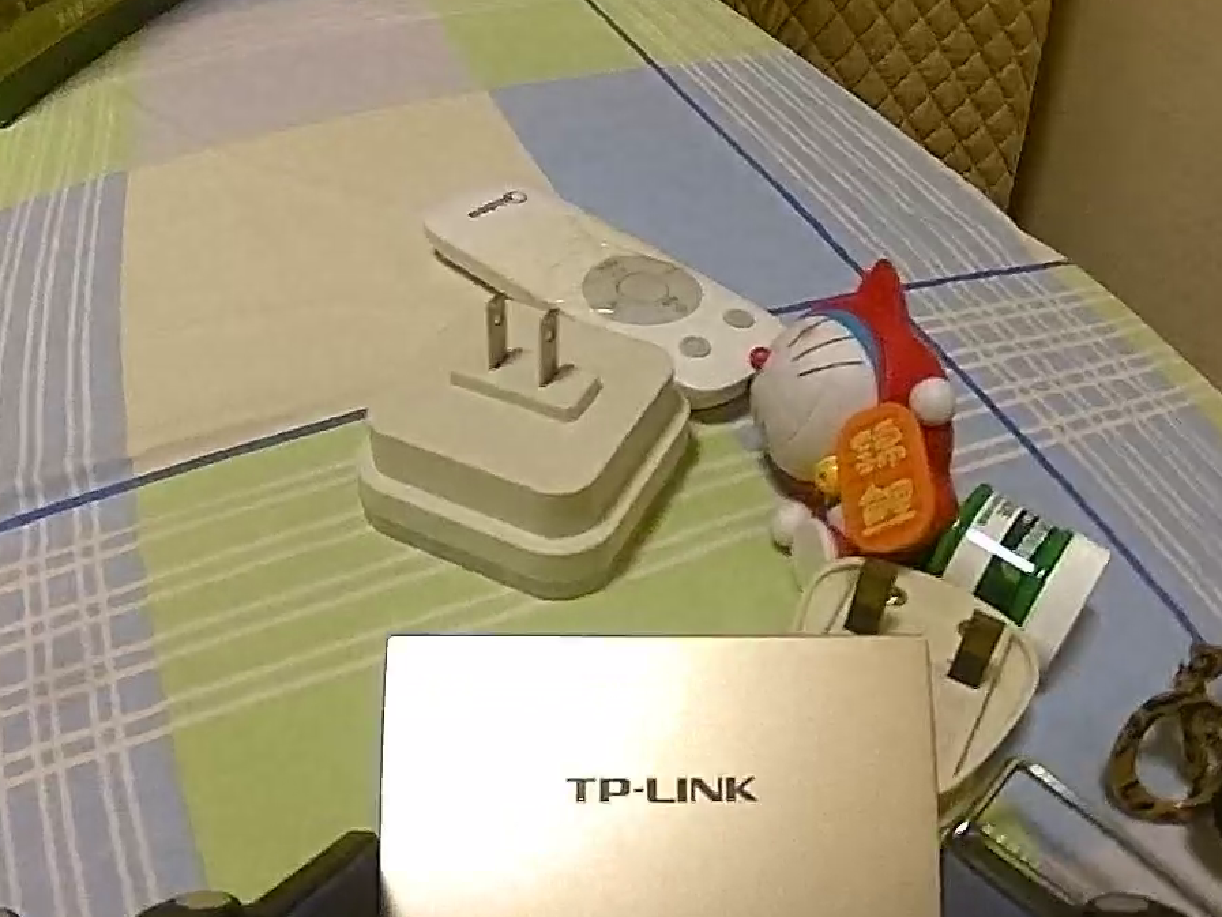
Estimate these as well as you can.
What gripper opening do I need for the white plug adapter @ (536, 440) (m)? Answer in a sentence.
It measures about 0.06 m.
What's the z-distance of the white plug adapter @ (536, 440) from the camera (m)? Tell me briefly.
Depth: 0.21 m.
